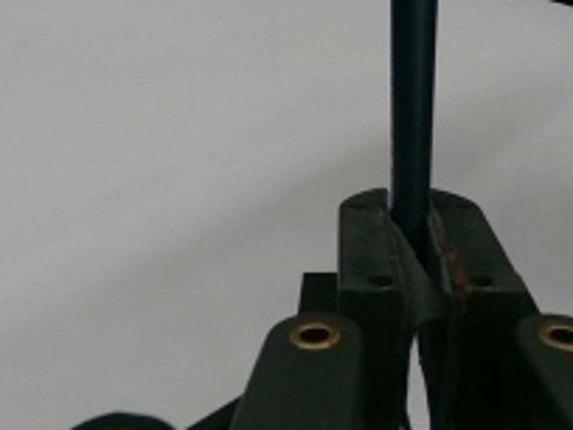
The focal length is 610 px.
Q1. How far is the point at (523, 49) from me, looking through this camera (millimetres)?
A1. 371 mm

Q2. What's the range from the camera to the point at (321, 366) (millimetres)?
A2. 66 mm

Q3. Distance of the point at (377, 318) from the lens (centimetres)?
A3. 7.7 cm

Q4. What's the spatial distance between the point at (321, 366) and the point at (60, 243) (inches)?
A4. 6.1 in

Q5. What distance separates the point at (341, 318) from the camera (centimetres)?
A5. 7.5 cm

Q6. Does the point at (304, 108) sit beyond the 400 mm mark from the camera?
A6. no

